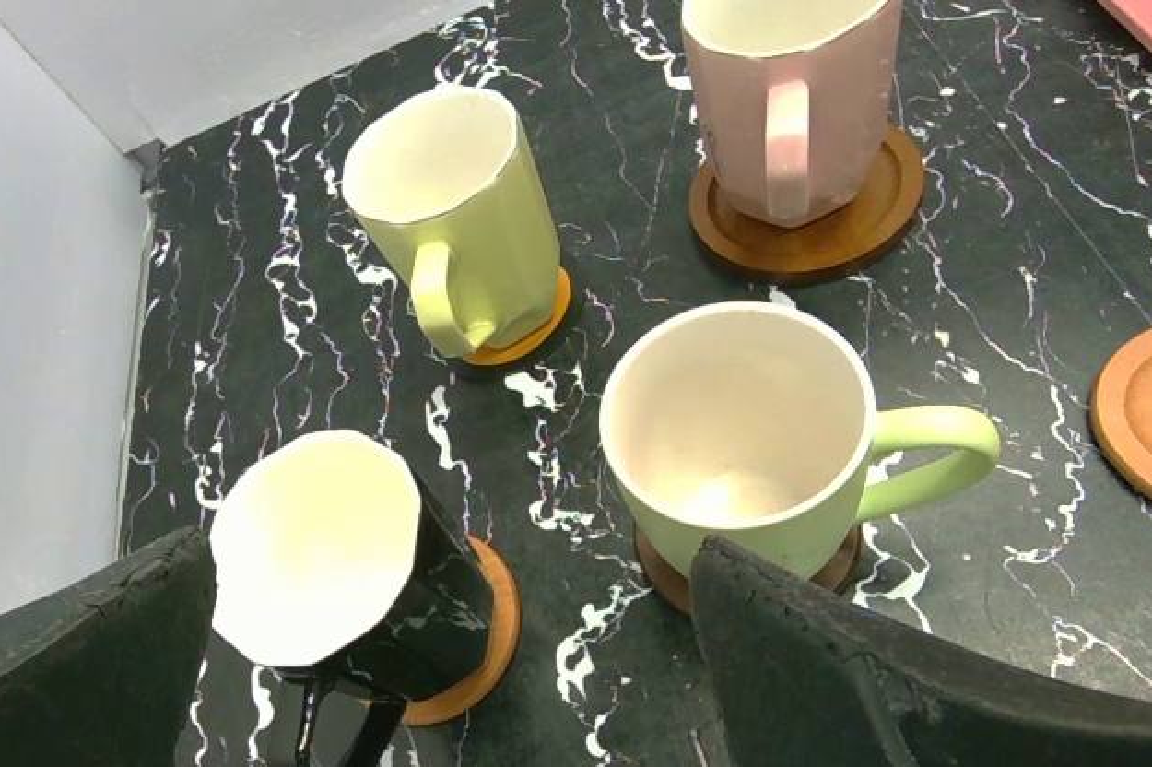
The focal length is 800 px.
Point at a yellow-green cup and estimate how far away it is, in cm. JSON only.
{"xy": [441, 188], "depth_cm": 35.7}
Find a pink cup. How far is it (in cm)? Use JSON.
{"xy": [789, 59], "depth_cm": 29.3}
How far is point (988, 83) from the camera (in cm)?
39.8
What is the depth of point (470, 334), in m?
0.382
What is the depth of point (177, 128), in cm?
66.4
